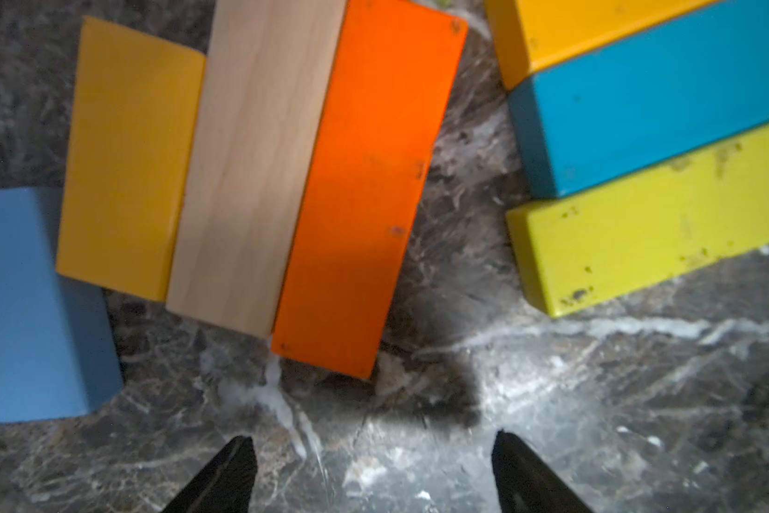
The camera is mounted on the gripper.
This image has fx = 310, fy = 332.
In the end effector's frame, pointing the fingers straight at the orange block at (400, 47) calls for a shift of 0.7 cm right and 9.9 cm up.
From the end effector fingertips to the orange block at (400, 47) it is 10.3 cm.
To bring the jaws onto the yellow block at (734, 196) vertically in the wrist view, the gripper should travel 6.8 cm up.
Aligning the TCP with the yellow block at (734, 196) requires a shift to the right.
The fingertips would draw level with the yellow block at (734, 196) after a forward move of 1.7 cm.
